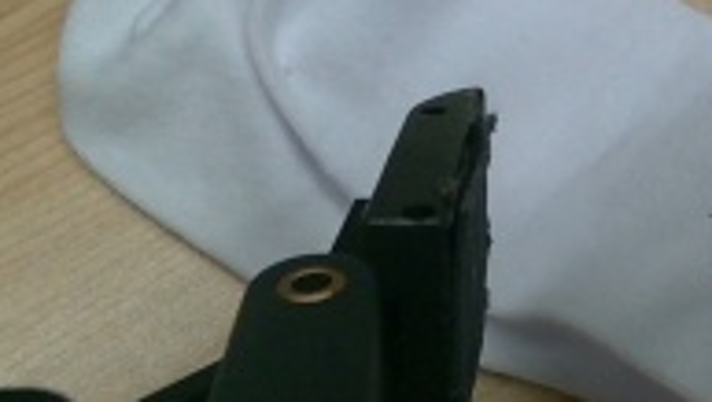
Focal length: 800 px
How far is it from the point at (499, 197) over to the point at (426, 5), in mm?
About 44 millimeters apart.

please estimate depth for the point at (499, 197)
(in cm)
The camera is 15.2 centimeters from the point at (499, 197).

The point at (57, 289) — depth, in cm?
Depth: 15.5 centimeters.

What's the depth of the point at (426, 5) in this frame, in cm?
About 16.5 centimeters.

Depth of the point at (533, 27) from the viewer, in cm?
Looks like 16.6 centimeters.

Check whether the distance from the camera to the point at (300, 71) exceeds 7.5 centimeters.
Yep

